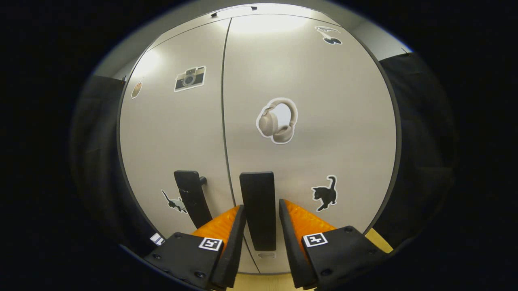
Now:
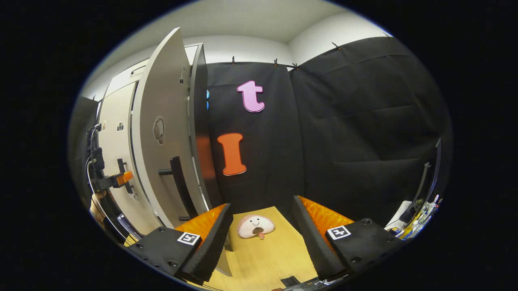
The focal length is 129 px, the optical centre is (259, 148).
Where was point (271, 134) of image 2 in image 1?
hidden
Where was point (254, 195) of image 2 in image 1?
hidden
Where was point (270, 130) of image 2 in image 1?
hidden
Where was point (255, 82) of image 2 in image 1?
hidden
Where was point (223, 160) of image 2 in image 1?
hidden
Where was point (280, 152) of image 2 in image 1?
hidden
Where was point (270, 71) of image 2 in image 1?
hidden
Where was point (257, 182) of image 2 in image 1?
hidden
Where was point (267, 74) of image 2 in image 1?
hidden
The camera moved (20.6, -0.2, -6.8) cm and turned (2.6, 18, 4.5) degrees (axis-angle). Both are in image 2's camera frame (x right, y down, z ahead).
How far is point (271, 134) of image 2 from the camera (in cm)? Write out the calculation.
Match in image 1: hidden, so can't triangulate
Estimated depth ≈ 102.0 cm
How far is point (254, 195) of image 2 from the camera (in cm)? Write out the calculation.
Match in image 1: hidden, so can't triangulate
Estimated depth ≈ 96.6 cm
